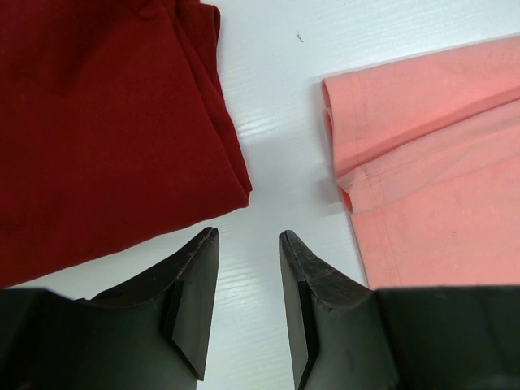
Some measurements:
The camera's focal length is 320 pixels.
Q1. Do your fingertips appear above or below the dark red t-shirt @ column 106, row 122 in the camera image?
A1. The fingertips appear below the dark red t-shirt @ column 106, row 122 in the camera image.

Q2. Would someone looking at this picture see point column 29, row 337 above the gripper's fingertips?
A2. No.

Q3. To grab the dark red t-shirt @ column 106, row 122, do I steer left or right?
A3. Measured against the claw, the dark red t-shirt @ column 106, row 122 lies left.

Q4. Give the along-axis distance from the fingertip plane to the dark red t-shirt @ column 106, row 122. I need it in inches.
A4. Along the gripper's pointing direction, the dark red t-shirt @ column 106, row 122 lies ahead of the fingertips by 3.3 inches.

